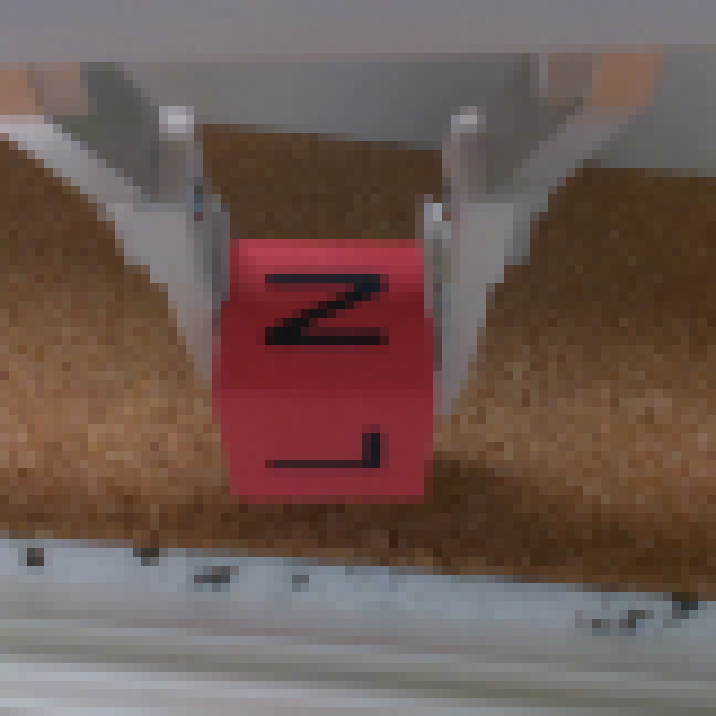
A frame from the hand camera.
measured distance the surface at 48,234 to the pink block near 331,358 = 17.6 centimetres
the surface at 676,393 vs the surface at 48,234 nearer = the surface at 676,393
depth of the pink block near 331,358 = 16.3 centimetres
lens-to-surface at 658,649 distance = 18.8 centimetres
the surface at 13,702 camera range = 16.0 centimetres
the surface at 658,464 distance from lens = 22.0 centimetres
